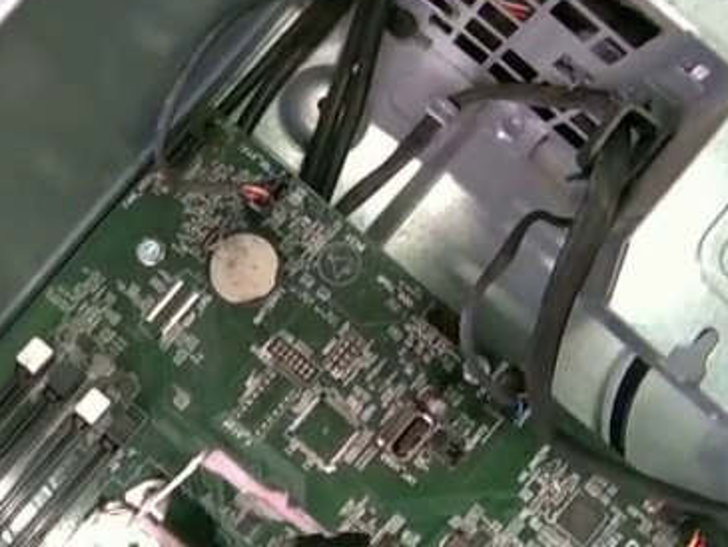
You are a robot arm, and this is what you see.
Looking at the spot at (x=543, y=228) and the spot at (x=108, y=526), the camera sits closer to the spot at (x=108, y=526).
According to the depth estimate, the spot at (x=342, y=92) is 24.4 centimeters from the camera.
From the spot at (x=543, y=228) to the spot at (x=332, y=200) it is 6.7 centimeters.
